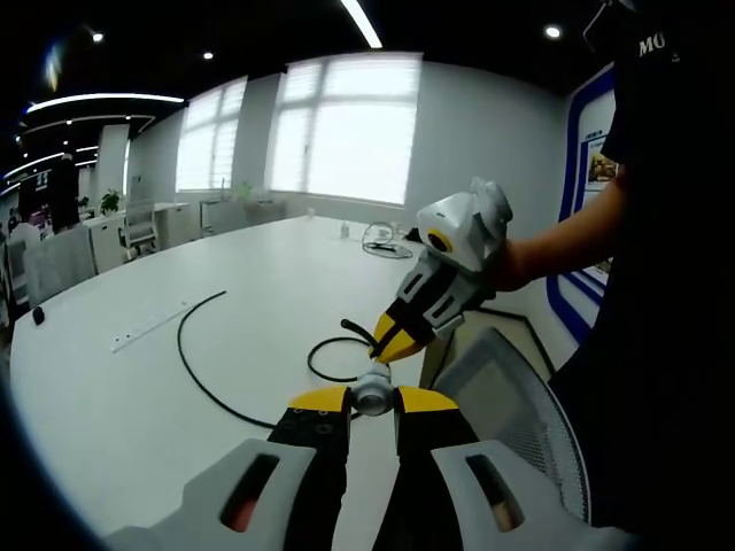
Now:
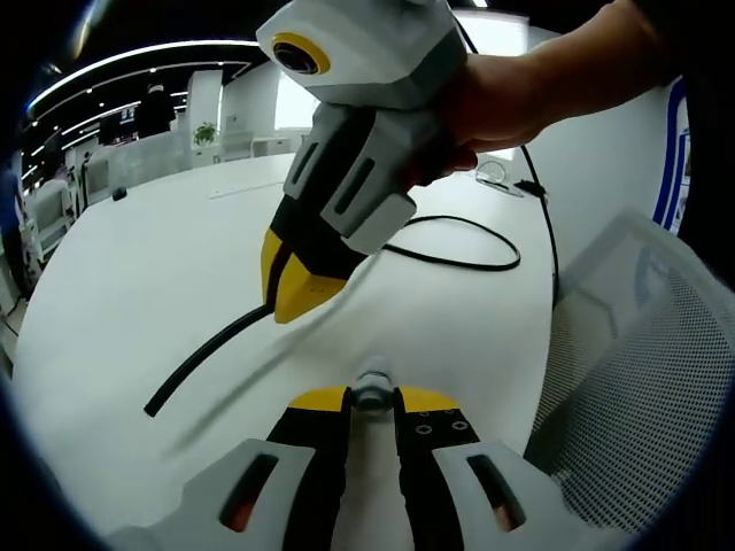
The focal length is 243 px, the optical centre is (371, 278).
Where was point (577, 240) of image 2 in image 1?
hidden
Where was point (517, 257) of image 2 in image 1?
hidden
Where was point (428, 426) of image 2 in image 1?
on the gripper
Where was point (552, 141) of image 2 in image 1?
[443, 179]
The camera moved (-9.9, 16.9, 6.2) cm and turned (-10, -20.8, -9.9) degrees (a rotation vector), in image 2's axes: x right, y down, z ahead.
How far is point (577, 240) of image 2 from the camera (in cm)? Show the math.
In image 1: hidden, so can't triangulate
Depth by eye ~ 171.1 cm
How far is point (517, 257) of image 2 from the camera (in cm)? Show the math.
In image 1: hidden, so can't triangulate
Depth by eye ~ 33.0 cm
